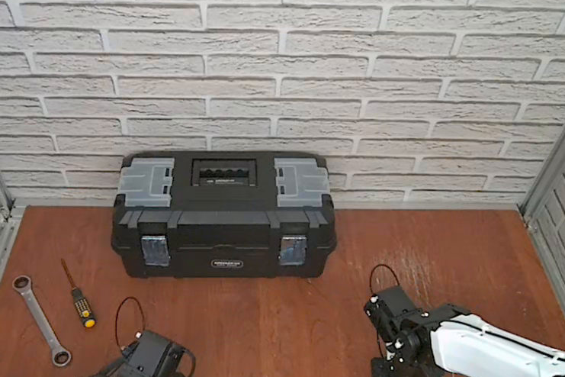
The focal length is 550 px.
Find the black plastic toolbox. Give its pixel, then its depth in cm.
(177, 214), 97.0 cm
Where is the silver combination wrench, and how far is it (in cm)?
(59, 356), 98.6 cm
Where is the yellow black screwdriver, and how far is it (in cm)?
(82, 307), 102.5 cm
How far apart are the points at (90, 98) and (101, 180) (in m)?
0.201
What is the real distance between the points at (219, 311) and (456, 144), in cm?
60.7
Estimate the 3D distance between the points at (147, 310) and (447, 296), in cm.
58.8
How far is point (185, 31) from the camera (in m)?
0.966
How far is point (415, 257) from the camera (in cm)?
114.2
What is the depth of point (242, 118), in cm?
110.7
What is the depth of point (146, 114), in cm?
109.8
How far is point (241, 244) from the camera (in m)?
1.014
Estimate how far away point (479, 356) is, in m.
0.608
